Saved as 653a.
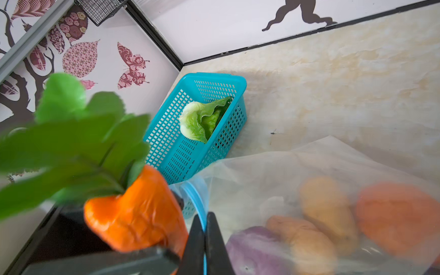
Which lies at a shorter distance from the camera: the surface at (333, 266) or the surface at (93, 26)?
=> the surface at (333, 266)
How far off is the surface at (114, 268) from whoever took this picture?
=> 0.081 m
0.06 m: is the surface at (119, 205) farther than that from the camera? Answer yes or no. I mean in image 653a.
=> yes
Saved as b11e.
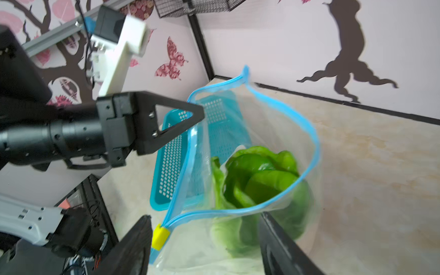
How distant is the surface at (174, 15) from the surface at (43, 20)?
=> 0.408 m
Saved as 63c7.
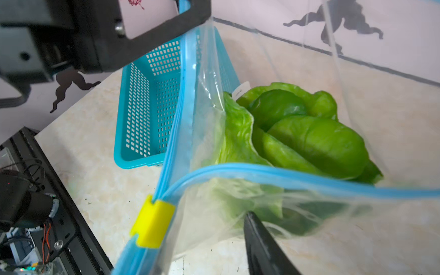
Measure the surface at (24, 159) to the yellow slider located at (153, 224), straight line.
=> 0.613 m
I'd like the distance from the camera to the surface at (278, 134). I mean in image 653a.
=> 0.382 m
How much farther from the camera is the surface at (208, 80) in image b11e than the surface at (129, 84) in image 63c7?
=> 0.559 m
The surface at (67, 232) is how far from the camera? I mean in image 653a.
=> 0.113 m
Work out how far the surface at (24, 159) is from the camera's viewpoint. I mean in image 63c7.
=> 0.418 m
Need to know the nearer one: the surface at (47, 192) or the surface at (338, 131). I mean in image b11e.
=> the surface at (338, 131)
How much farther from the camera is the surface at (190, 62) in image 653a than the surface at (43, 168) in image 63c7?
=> 0.411 m
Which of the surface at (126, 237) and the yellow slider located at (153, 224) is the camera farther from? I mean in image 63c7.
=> the surface at (126, 237)
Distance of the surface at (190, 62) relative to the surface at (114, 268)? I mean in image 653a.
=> 0.842 m
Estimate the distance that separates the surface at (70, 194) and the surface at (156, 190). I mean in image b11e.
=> 0.496 m
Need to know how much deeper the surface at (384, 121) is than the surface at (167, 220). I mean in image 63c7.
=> 0.325 m
